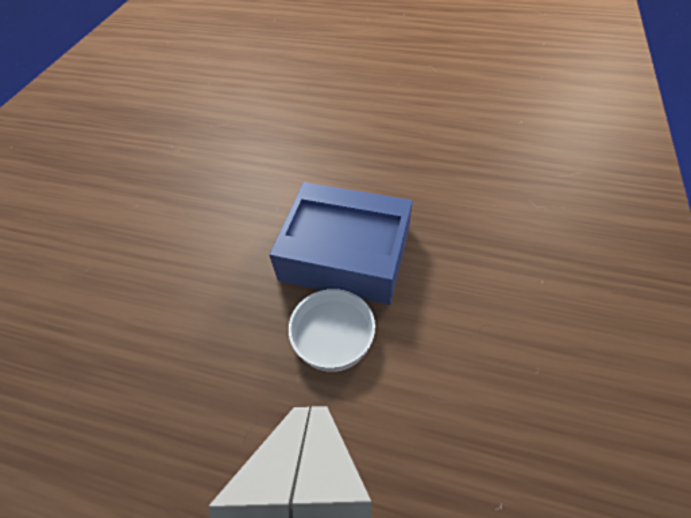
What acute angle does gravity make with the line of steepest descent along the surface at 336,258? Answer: 90°
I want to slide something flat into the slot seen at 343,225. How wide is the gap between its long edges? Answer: 3.9 cm
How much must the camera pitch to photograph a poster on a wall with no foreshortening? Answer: 54°
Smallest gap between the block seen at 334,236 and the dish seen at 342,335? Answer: 0.5 cm
